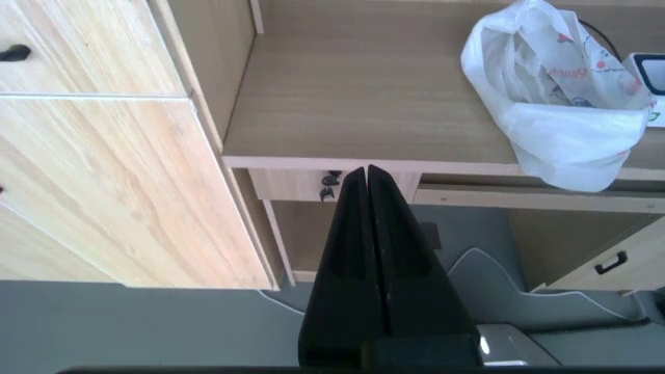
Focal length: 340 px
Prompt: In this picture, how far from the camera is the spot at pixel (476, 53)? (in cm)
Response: Roughly 60.5 cm from the viewpoint.

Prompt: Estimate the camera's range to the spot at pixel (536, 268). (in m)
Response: Depth: 1.028 m.

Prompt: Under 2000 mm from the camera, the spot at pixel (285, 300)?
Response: Yep

